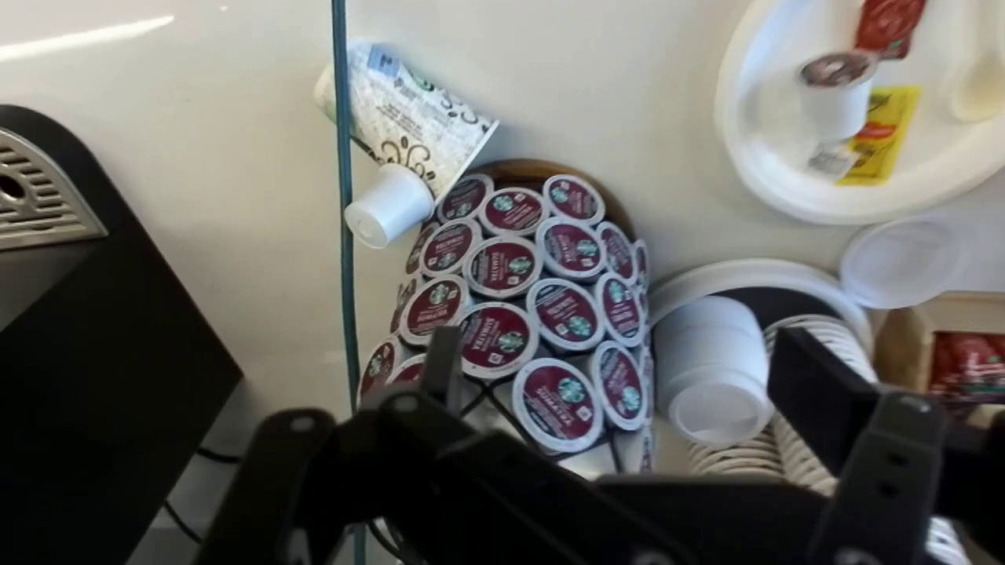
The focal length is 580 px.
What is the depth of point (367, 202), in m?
0.381
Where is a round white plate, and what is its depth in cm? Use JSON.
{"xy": [738, 125], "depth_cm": 42.3}
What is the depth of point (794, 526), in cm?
8.6
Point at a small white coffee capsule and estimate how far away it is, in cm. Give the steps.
Position in the image: (389, 205)
Edge pixels: (362, 241), (418, 177)
Span in the image = √((418 − 362)² + (241 − 177)²) = 85 px
True span ≈ 5.8 cm
Depth = focal length × true span / span in the image = 580 × 5.8 / 85 = 39.6 cm
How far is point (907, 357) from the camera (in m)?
0.497
